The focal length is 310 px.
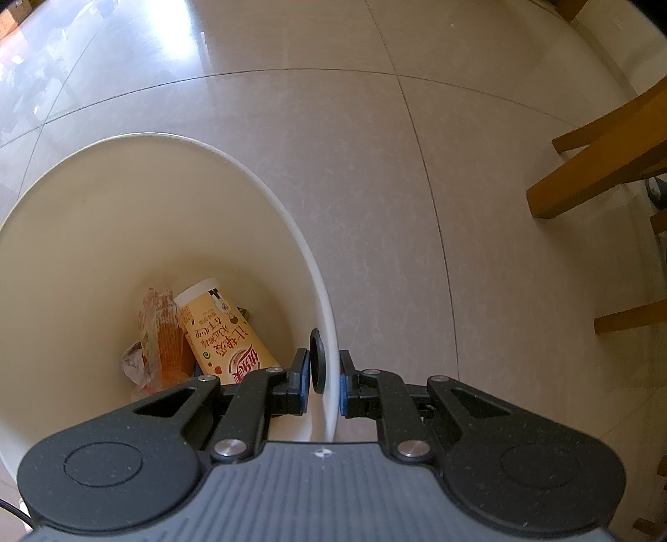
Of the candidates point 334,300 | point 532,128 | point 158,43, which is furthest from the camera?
point 532,128

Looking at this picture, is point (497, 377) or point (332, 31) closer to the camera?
point (497, 377)

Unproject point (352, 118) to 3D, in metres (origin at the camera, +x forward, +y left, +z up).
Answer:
(0.462, -0.052, 0.261)

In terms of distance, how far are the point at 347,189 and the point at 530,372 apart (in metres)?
0.422

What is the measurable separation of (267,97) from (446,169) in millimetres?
328

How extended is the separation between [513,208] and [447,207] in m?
0.153

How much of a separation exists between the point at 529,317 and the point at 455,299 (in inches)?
6.30

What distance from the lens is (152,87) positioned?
0.436 meters

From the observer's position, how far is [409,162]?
455mm

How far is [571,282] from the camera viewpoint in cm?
45.4

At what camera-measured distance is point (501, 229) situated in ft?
1.482

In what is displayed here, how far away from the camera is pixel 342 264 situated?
15.84 inches

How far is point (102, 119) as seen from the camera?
41.0 centimetres

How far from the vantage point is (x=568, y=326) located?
433 millimetres

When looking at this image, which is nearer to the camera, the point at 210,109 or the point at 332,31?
the point at 210,109

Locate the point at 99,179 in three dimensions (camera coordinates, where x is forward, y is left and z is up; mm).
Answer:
(132, 125, 53)

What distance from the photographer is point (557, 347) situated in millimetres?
419
